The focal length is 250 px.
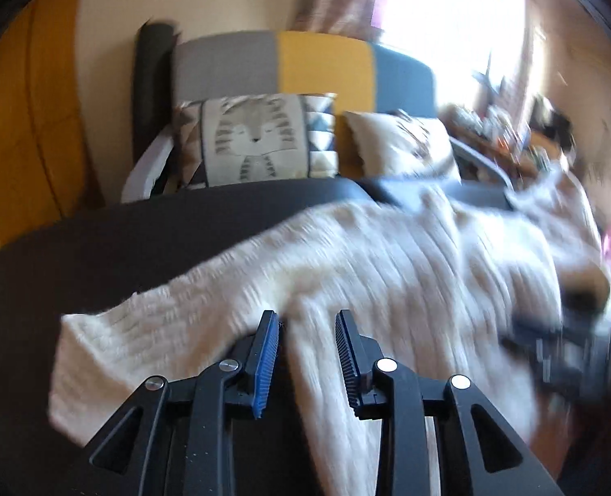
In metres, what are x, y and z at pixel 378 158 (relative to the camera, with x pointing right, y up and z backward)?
(0.249, 0.307, -0.792)

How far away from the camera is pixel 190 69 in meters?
0.612

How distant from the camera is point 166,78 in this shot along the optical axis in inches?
25.09

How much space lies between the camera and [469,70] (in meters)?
1.066

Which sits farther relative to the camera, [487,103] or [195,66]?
[487,103]

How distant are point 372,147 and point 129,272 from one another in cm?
79.7

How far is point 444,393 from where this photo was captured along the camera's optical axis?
0.061m

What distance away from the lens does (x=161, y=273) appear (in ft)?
0.804

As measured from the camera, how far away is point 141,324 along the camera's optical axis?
18.6cm

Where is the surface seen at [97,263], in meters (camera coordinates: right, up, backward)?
(-0.283, -0.020, -0.252)

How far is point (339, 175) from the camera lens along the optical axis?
0.873 metres

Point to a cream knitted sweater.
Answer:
[410, 275]

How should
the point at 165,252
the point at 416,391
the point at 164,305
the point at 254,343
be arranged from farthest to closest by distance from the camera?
the point at 165,252 > the point at 164,305 > the point at 254,343 > the point at 416,391

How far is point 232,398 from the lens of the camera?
6.2cm

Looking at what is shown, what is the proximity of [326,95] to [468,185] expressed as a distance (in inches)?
21.43

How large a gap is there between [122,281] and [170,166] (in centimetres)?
60.9

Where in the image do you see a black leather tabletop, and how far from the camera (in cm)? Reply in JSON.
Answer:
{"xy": [105, 251], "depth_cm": 27.0}

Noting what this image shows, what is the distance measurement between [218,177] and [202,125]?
0.170 m

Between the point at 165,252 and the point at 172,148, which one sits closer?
the point at 165,252
